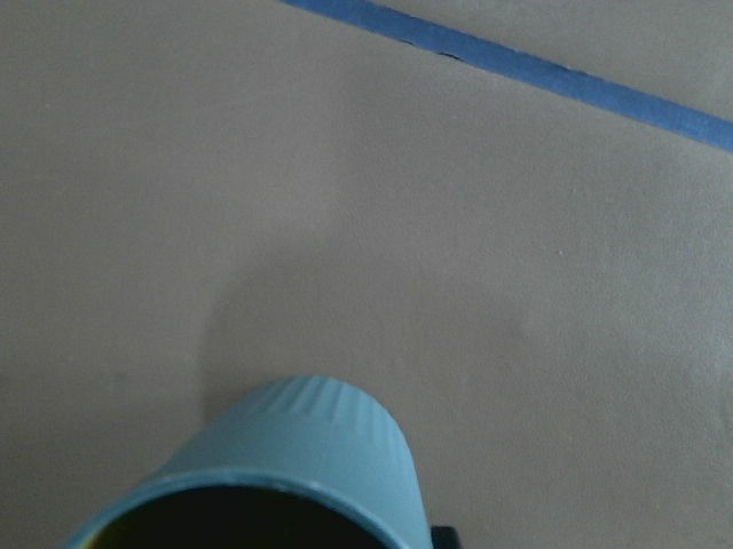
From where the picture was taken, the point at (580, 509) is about 191 millimetres away.
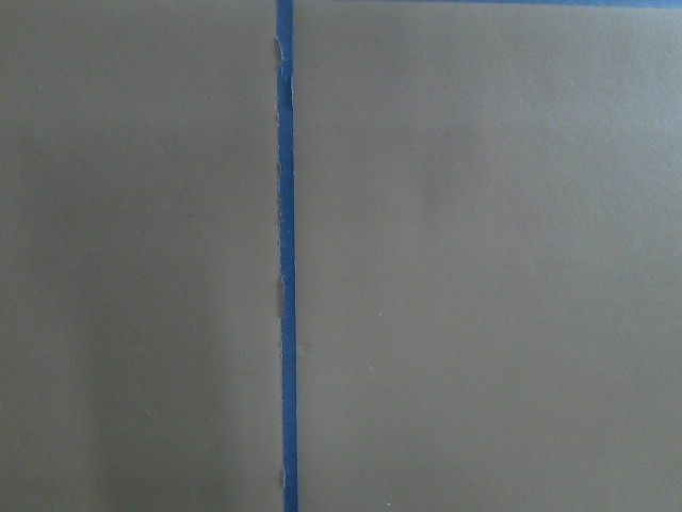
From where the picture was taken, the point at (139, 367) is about 328 millimetres away.
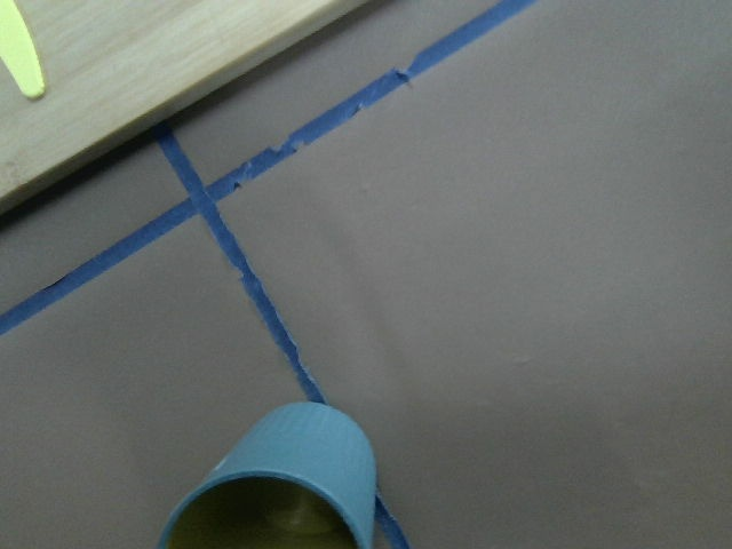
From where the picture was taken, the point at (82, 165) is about 291 millimetres away.
